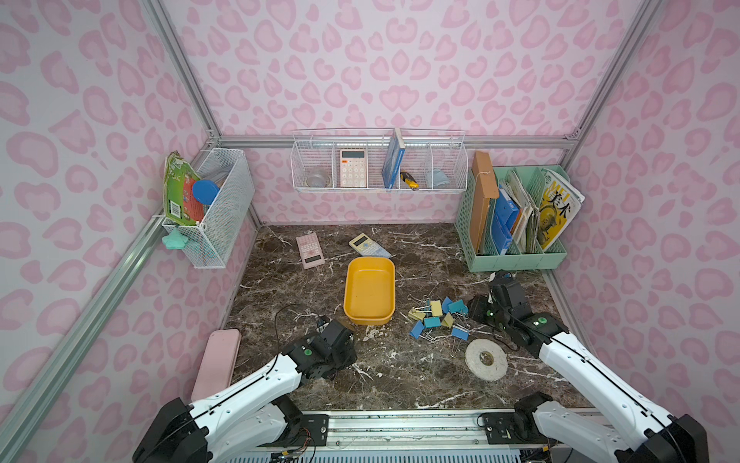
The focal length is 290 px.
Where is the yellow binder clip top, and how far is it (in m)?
(436, 307), 0.946 m
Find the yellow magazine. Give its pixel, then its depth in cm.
(561, 200), 98.9 cm
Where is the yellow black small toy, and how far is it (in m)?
(405, 176), 0.980 m
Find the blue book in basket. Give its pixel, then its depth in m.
(394, 158), 0.891 m
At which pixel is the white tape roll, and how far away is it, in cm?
(493, 372), 83.4 cm
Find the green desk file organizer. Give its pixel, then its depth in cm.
(509, 218), 97.5 cm
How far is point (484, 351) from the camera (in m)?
0.875
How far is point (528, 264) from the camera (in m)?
1.056
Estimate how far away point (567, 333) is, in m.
0.539
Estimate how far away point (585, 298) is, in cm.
97.7
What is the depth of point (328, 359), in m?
0.648
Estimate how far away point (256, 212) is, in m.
1.227
